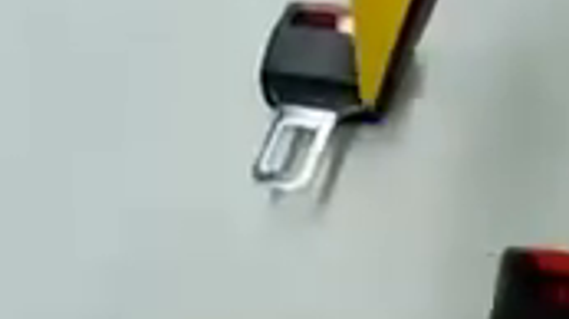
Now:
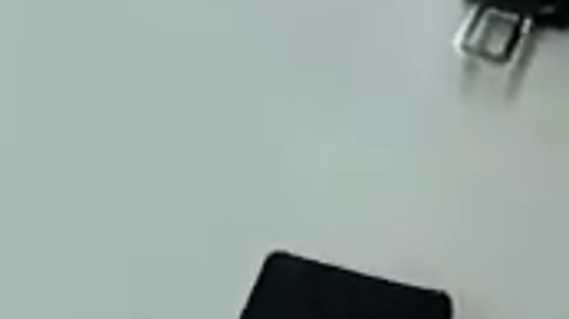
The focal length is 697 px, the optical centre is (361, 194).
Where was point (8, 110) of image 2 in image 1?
out of view
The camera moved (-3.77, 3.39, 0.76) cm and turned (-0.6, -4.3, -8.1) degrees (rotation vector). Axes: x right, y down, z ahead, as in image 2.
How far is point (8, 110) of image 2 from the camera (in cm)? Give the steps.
Match in image 1: out of view, so can't triangulate
Depth by eye ~ 24.6 cm
